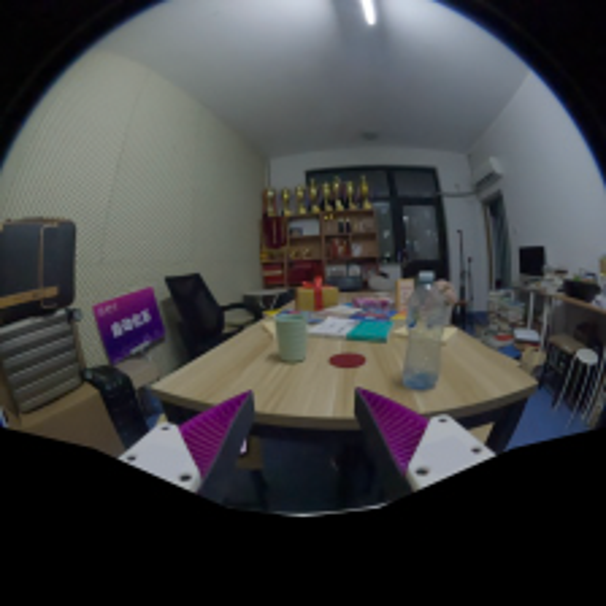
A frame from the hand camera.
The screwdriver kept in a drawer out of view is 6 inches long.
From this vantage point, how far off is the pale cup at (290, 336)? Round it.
57 cm.

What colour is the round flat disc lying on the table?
The round flat disc is dark red.

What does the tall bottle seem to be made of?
The bottle seems to be made of clear plastic.

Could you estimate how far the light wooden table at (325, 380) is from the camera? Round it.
49 cm.

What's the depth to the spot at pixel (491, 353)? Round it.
49 cm.

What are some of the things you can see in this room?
A table, cup, bottle, office chair, trophies, shelves, suitcases, sign, monitor and stools.

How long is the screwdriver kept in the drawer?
6 inches

